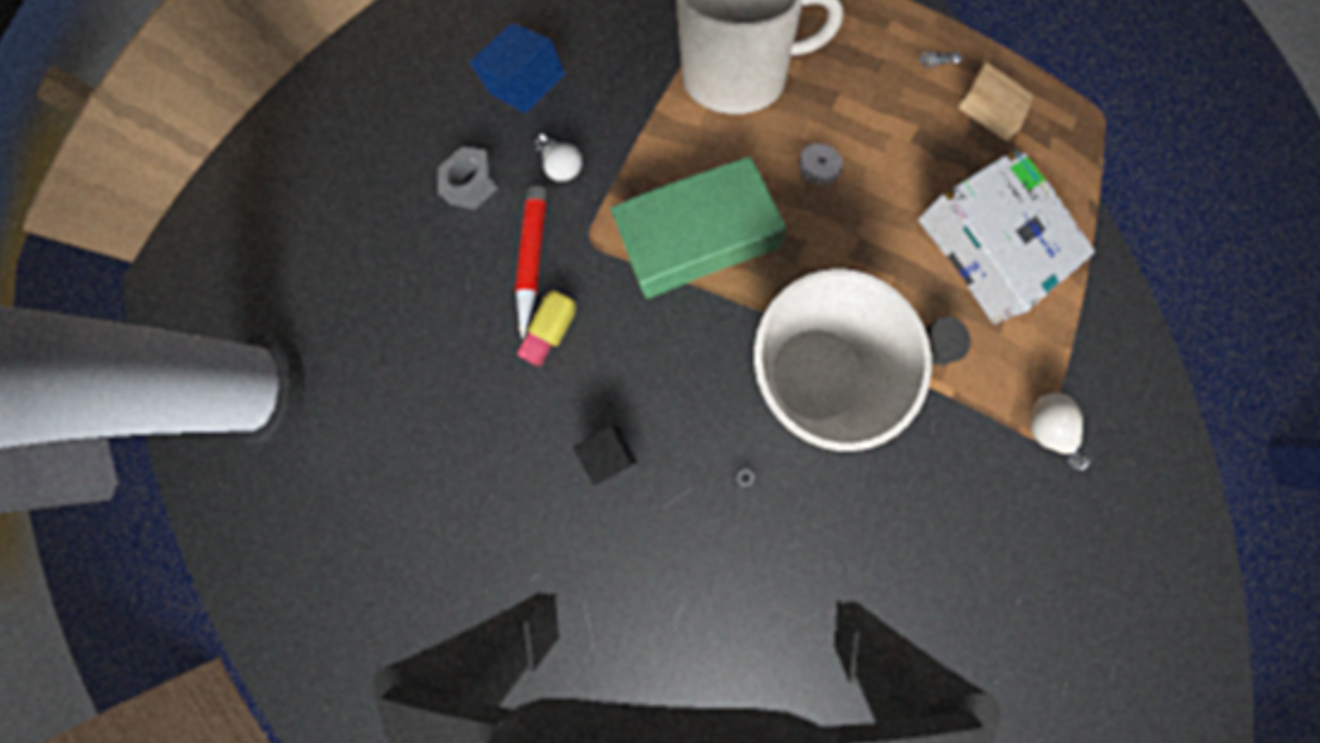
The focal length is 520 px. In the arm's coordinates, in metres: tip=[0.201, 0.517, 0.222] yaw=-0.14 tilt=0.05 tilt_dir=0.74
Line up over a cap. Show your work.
Cap: at (947, 341)
Going straight down, the gripper lands at: (704, 522)
Offset right in the image ≈ 0.150 m
Offset up in the image ≈ 0.116 m
Image right, in the arm's axes = (cos(yaw), sin(yaw)) = (cos(-0.14), sin(-0.14)) = (0.990, -0.140)
Image up, in the arm's axes = (-sin(yaw), cos(yaw)) = (0.140, 0.990)
Move = offset right * image right + offset up * image up = 0.150 * (0.990, -0.140) + 0.116 * (0.140, 0.990) = (0.165, 0.094) m
Goal = tip + move = (0.201, 0.517) + (0.165, 0.094) = (0.366, 0.611) m
Length of the move = sqrt(0.165^2 + 0.094^2) = 0.190 m
Already lined up (within 0.02 m)? 0.190 >= 0.02, so no
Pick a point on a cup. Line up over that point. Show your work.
Cup: at (842, 360)
Going straight down, the gripper lands at: (704, 522)
Offset right in the image ≈ 0.085 m
Offset up in the image ≈ 0.103 m
Image right, in the arm's axes = (cos(yaw), sin(yaw)) = (cos(-0.14), sin(-0.14)) = (0.990, -0.140)
Image up, in the arm's axes = (-sin(yaw), cos(yaw)) = (0.140, 0.990)
Move = offset right * image right + offset up * image up = 0.085 * (0.990, -0.140) + 0.103 * (0.140, 0.990) = (0.099, 0.090) m
Goal = tip + move = (0.201, 0.517) + (0.099, 0.090) = (0.300, 0.607) m
Length of the move = sqrt(0.099^2 + 0.090^2) = 0.134 m
Already lined up (within 0.02 m)? 0.134 >= 0.02, so no
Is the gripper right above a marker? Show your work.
Marker: at (530, 251)
Going straight down, the gripper lands at: (704, 522)
Offset right in the image ≈ -0.116 m
Offset up in the image ≈ 0.172 m
Image right, in the arm's axes = (cos(yaw), sin(yaw)) = (cos(-0.14), sin(-0.14)) = (0.990, -0.140)
Image up, in the arm's axes = (-sin(yaw), cos(yaw)) = (0.140, 0.990)
Move = offset right * image right + offset up * image up = -0.116 * (0.990, -0.140) + 0.172 * (0.140, 0.990) = (-0.091, 0.187) m
Goal = tip + move = (0.201, 0.517) + (-0.091, 0.187) = (0.110, 0.704) m
Length of the move = sqrt((-0.091)^2 + 0.187^2) = 0.208 m
Lined up (within 0.02 m)? 0.208 >= 0.02, so no
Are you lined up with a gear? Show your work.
Gear: at (820, 163)
Going straight down, the gripper lands at: (704, 522)
Offset right in the image ≈ 0.075 m
Offset up in the image ≈ 0.244 m
Image right, in the arm's axes = (cos(yaw), sin(yaw)) = (cos(-0.14), sin(-0.14)) = (0.990, -0.140)
Image up, in the arm's axes = (-sin(yaw), cos(yaw)) = (0.140, 0.990)
Move = offset right * image right + offset up * image up = 0.075 * (0.990, -0.140) + 0.244 * (0.140, 0.990) = (0.108, 0.231) m
Goal = tip + move = (0.201, 0.517) + (0.108, 0.231) = (0.309, 0.748) m
Length of the move = sqrt(0.108^2 + 0.231^2) = 0.255 m
Lined up (within 0.02 m)? 0.255 >= 0.02, so no
